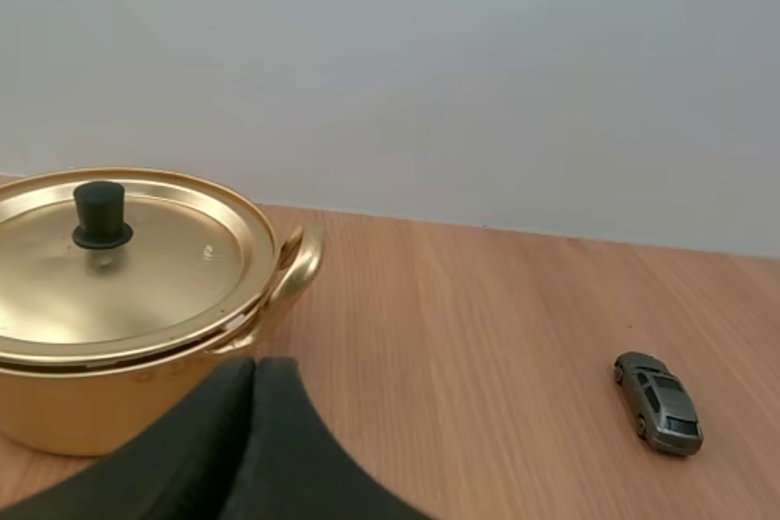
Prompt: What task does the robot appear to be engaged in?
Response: Possibly handling tabletop objects; the exact task is unclear

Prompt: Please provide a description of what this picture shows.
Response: A gold-coloured lidded pot with a black knob and a small grey toy car rest on a wooden surface in front of a plain pale wall, with a dark gripper in the foreground.

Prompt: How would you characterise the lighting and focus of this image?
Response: Soft, even lighting with slightly soft focus

Prompt: Give me the longest visible dimension of the black knob at 101,215.
Response: 3.0 centimeters

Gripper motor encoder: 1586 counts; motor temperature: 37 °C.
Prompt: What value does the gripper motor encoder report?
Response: The gripper motor encoder reports 1586 counts.

Prompt: Estimate the black knob at 101,215's real width, not how big it looks in the image.
Response: 2.0 centimeters

